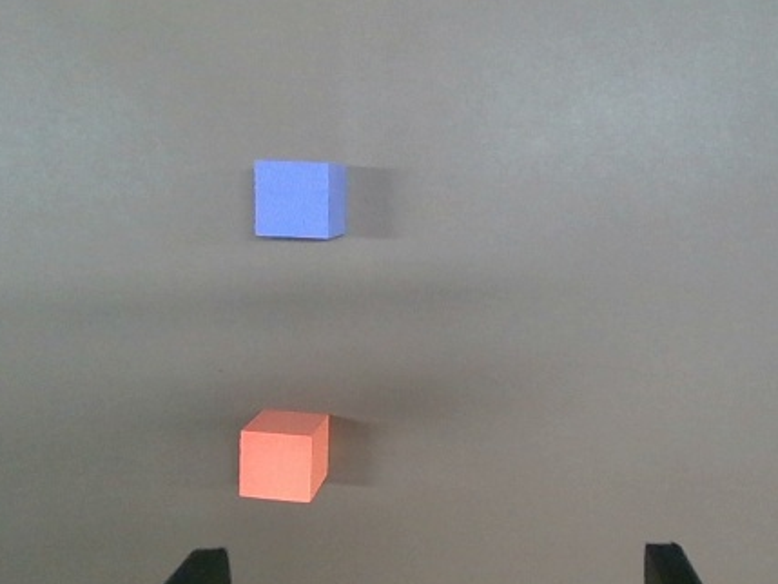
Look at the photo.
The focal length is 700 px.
width of the orange block at pixel x=282, y=443 in scene (cm) = 7.5
d(the orange block at pixel x=282, y=443, the blue block at pixel x=301, y=198) (cm) = 20.6
